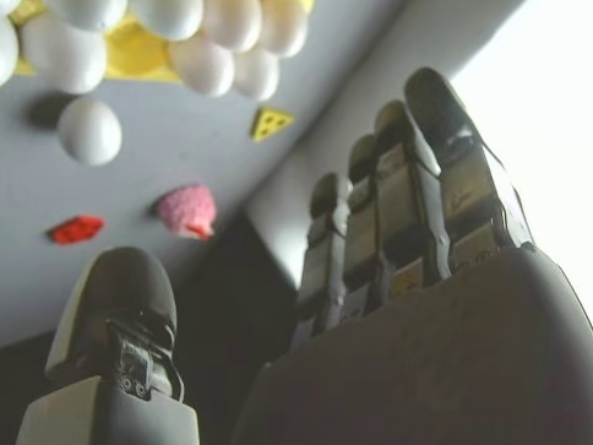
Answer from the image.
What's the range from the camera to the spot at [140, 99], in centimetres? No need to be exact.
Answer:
33 centimetres
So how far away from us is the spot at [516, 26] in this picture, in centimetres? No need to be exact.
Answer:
33 centimetres
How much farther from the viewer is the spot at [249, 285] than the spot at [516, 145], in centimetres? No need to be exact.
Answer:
36 centimetres
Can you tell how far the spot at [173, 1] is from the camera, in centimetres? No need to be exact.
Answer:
21 centimetres
